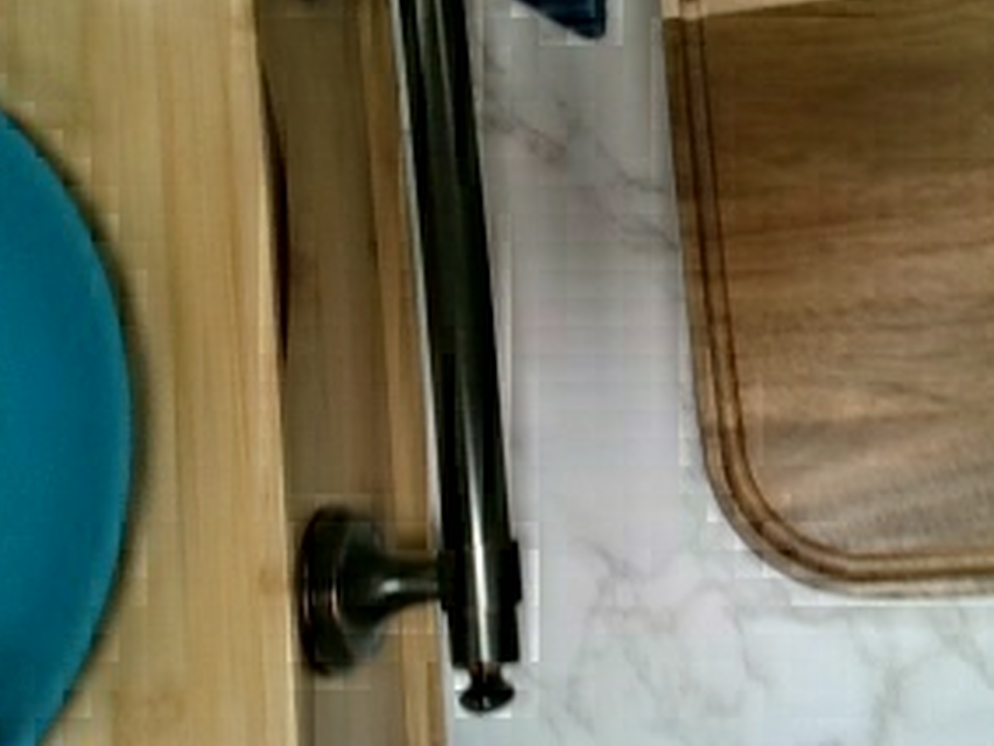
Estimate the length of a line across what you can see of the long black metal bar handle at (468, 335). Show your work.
Physical span ≈ 2.0 cm
Endpoints: (430, 339), (492, 334)
Span in pixels = √((492 − 430)² + (339 − 334)²) = 62 px
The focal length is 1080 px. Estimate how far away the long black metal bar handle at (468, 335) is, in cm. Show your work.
Depth = focal length × physical span ÷ span in pixels = 1080 × 2.0 ÷ 62 = 34.8 cm
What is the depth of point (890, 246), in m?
0.399
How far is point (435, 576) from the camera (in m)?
0.334
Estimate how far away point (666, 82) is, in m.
0.433
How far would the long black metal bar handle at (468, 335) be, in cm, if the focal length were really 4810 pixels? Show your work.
Depth = focal length × physical span ÷ span in pixels = 4810 × 2.0 ÷ 62 = 155.2 cm
